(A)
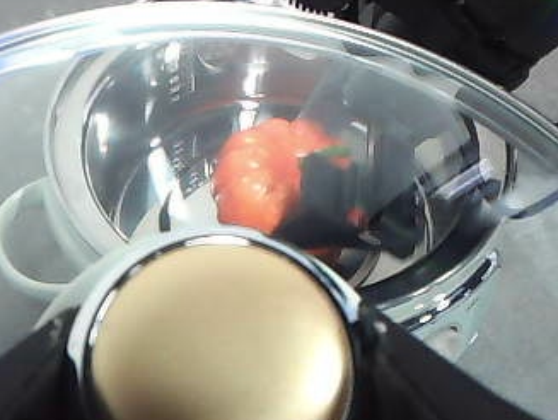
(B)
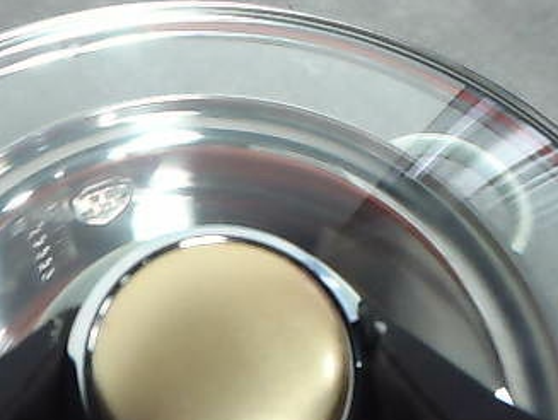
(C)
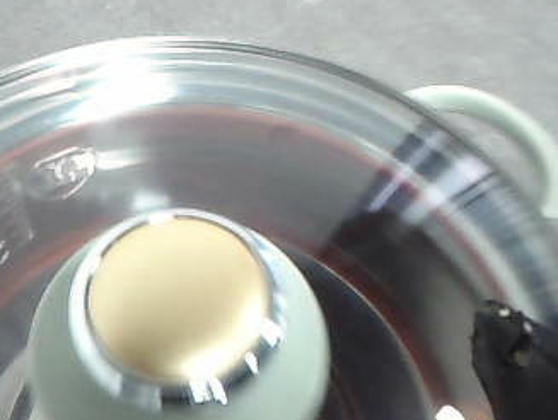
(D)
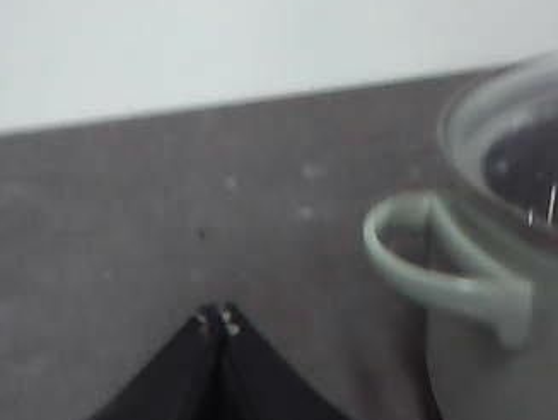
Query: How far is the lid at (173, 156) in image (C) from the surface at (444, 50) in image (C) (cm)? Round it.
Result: Roughly 24 cm.
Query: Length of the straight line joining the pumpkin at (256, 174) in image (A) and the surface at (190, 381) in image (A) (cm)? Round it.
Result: Roughly 12 cm.
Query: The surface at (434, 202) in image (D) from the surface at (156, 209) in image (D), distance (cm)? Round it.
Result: Roughly 32 cm.
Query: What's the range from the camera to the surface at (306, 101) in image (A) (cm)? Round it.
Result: Roughly 21 cm.
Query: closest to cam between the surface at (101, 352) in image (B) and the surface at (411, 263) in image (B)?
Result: The surface at (101, 352) in image (B).
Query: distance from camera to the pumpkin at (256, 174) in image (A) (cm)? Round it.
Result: Roughly 22 cm.
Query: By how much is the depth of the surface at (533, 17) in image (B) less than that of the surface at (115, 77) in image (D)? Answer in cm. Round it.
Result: 20 cm.
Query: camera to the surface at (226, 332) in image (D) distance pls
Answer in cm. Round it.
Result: Roughly 12 cm.
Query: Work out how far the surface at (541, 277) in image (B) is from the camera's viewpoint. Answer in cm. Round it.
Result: Roughly 19 cm.
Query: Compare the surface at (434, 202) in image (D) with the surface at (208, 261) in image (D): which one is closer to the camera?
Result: The surface at (434, 202) in image (D).
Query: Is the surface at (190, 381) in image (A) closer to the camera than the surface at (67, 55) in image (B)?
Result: Yes.
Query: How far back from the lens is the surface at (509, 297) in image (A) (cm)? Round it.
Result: Roughly 50 cm.
